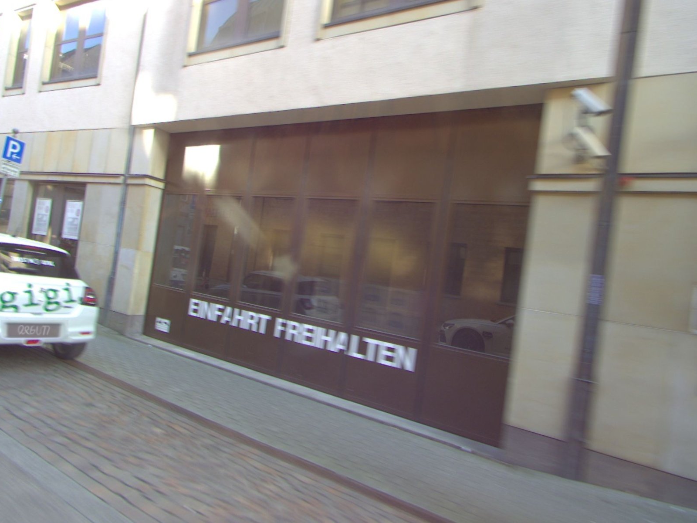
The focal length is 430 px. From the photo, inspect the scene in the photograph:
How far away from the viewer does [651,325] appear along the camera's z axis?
430 centimetres

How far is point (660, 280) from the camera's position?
4320mm

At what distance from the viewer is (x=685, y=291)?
419cm

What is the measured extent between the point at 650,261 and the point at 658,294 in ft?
1.03

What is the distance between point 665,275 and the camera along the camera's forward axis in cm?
429

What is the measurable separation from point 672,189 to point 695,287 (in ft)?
3.05

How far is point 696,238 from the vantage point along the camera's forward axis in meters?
4.21

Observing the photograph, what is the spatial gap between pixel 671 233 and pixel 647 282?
0.50 meters

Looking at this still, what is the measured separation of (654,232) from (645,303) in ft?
2.22

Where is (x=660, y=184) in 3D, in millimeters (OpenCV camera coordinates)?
(3059, -724, 4365)

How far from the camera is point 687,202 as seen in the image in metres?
4.28

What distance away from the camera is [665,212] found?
4352 mm

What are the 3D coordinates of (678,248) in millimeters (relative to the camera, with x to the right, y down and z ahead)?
(3160, -117, 4257)

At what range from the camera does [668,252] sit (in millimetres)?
4300

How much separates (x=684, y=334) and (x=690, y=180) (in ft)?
4.63

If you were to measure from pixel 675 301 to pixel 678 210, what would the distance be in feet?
2.80

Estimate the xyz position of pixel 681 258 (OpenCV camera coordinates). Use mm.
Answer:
(3192, -17, 4246)

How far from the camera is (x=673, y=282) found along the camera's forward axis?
4.27 meters
